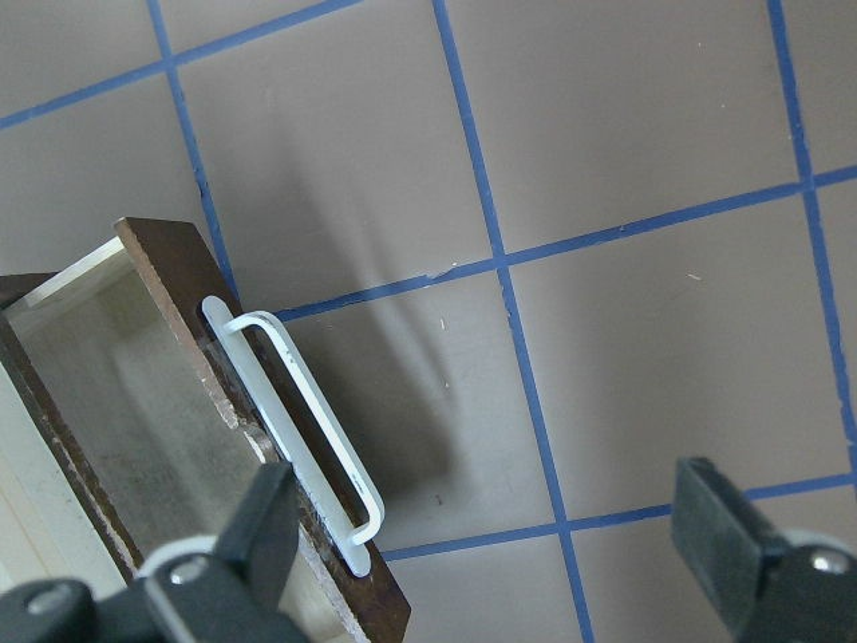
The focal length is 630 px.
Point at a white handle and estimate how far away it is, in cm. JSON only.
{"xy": [350, 536], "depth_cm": 40.1}
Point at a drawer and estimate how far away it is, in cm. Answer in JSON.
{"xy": [123, 378], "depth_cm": 44.8}
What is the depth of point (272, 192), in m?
0.54
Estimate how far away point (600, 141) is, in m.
0.49
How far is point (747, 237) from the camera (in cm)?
48.5
